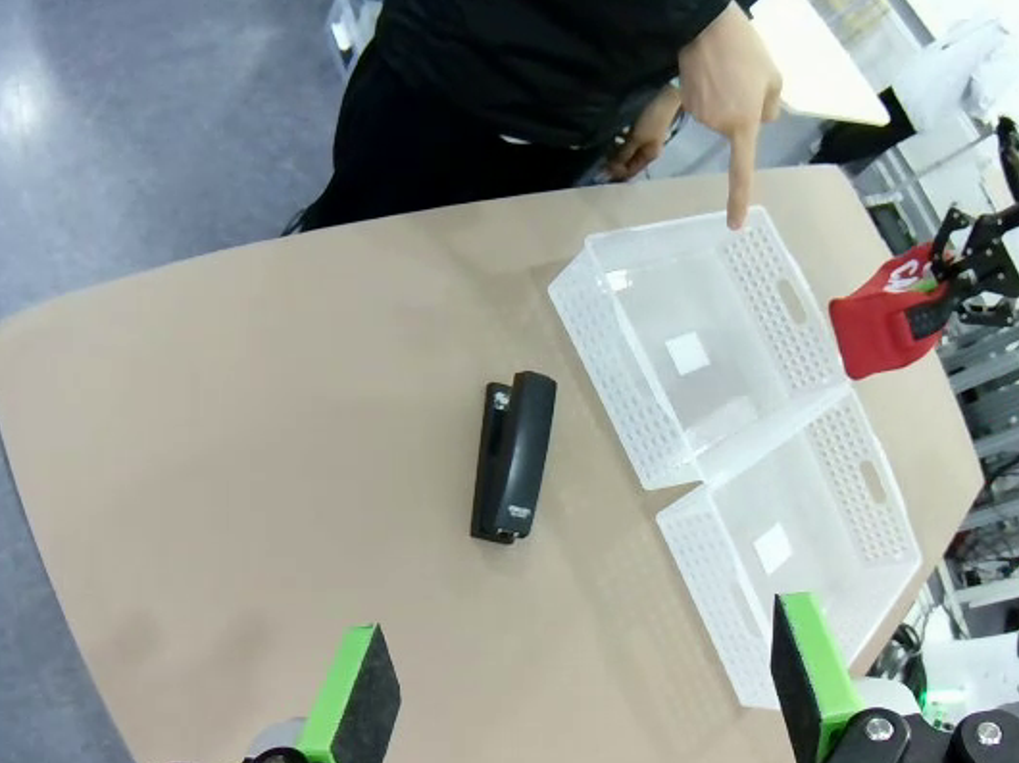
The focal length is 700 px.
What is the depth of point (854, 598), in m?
0.656
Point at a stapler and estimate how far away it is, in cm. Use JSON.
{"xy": [512, 454], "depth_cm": 46.2}
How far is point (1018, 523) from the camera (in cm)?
232.9
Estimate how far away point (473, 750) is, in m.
0.428
